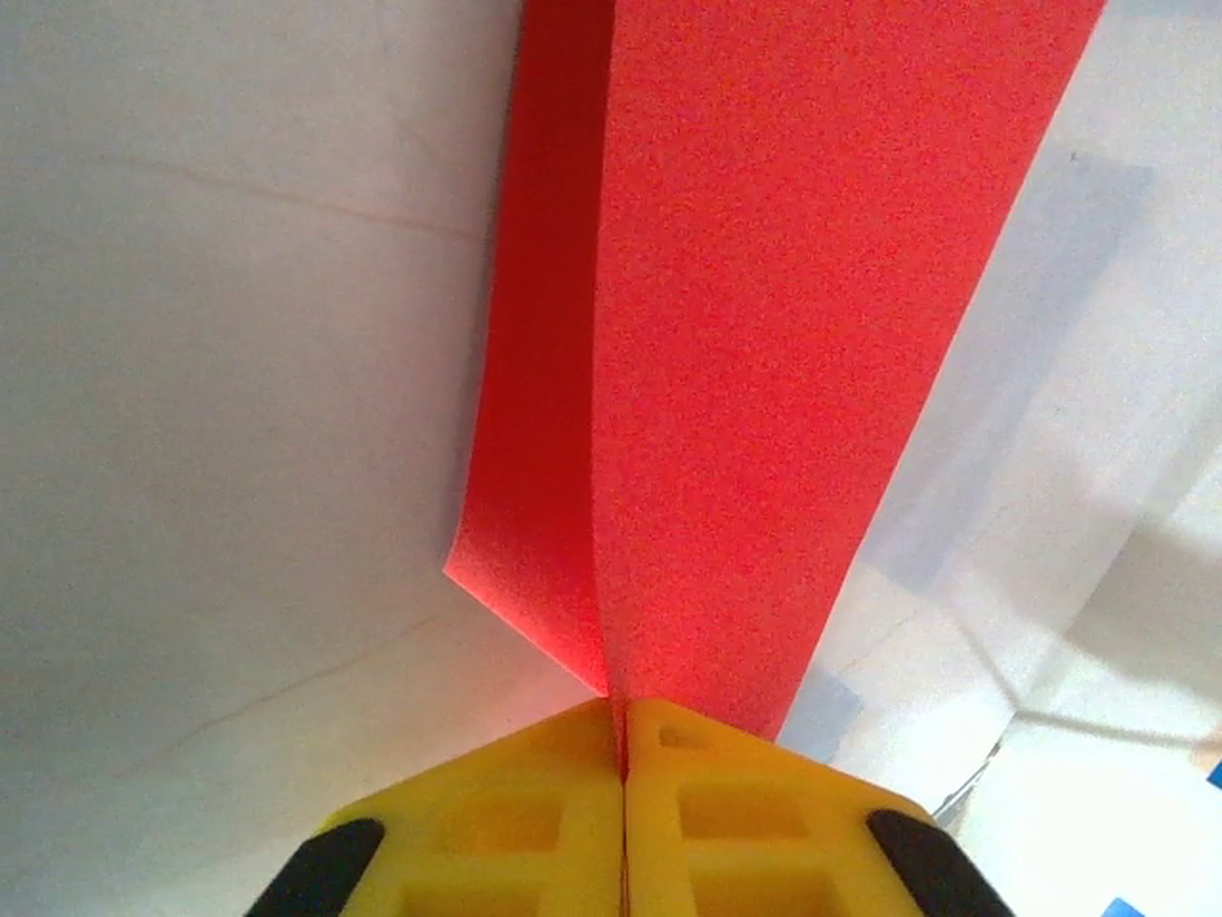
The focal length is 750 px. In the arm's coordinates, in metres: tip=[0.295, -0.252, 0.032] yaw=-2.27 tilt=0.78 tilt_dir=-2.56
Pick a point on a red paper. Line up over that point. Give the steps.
Red paper: pixel (722, 323)
Going straight down, the gripper lands at: (548, 666)
Error right in the image ≈ 0.027 m
Error up in the image ≈ 0.045 m
Image right, in the arm's axes = (cos(yaw), sin(yaw)) = (cos(-2.27), sin(-2.27)) = (-0.644, -0.765)
Image up, in the arm's axes = (-sin(yaw), cos(yaw)) = (0.765, -0.644)
Move = error right * image right + error up * image up = 0.027 * (-0.644, -0.765) + 0.045 * (0.765, -0.644) = (0.017, -0.050) m
New position = tip + move = (0.295, -0.252) + (0.017, -0.050) = (0.312, -0.302) m
Length of the move = sqrt(0.017^2 + (-0.050)^2) = 0.053 m
Already lined up (within 0.02 m)? 0.053 >= 0.02, so no
